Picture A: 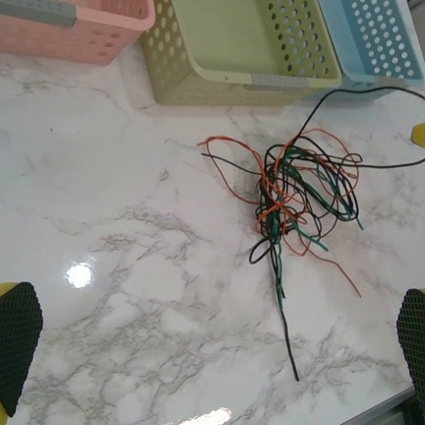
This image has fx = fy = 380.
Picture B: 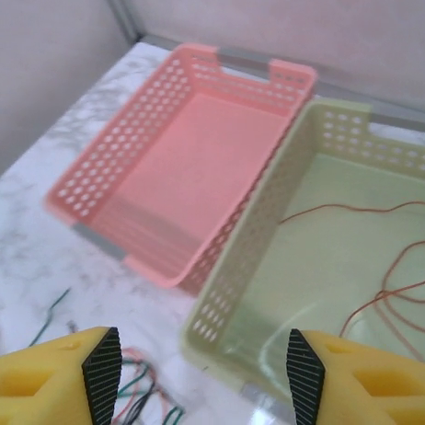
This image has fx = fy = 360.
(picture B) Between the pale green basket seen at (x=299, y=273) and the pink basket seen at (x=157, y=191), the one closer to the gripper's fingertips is the pale green basket.
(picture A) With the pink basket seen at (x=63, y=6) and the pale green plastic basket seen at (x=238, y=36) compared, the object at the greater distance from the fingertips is the pale green plastic basket.
